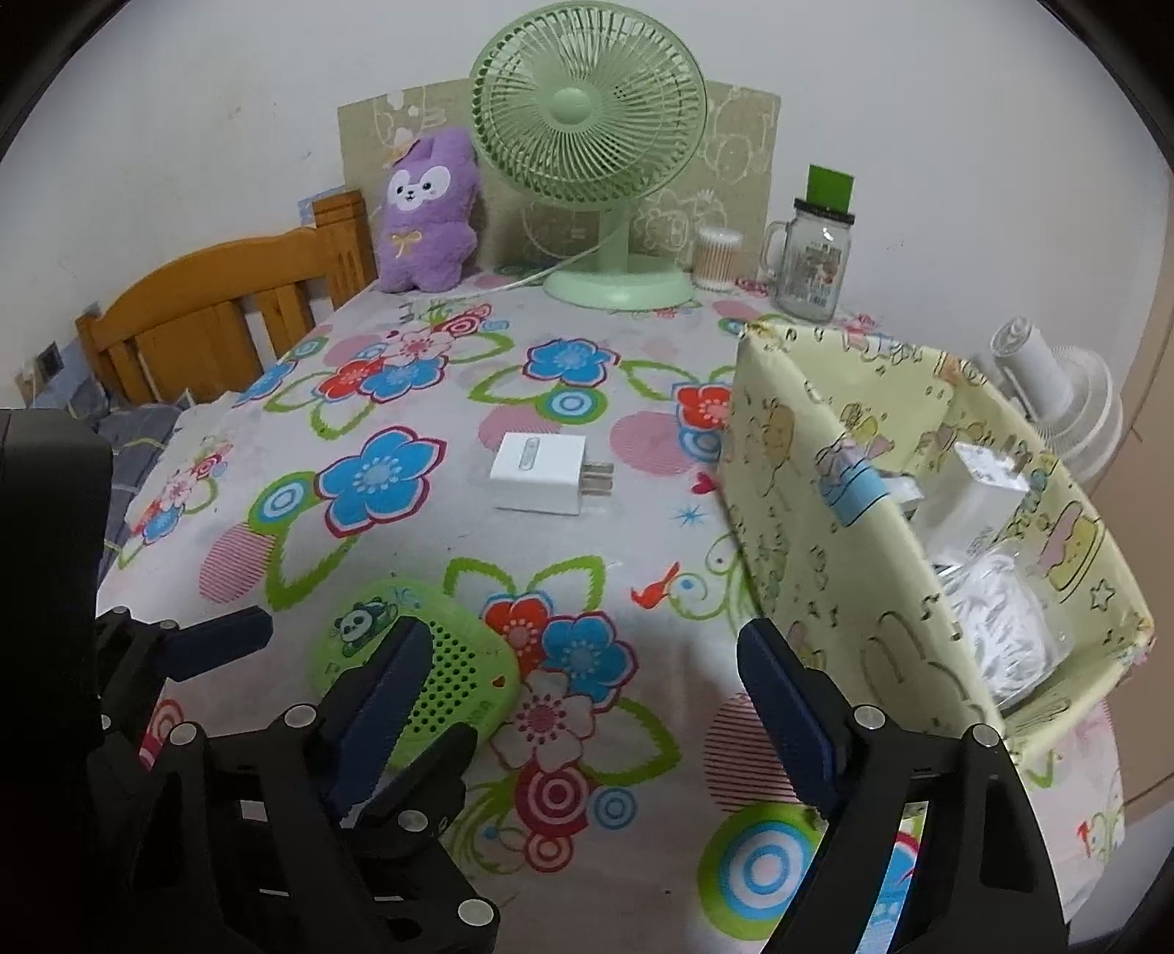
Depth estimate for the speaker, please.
Looks like 16.6 cm.

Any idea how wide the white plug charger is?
Around 4.1 cm, I'd say.

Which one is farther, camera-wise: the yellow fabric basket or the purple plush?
The purple plush.

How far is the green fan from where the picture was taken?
The green fan sits about 27.6 cm away.

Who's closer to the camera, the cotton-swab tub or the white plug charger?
The white plug charger is nearer.

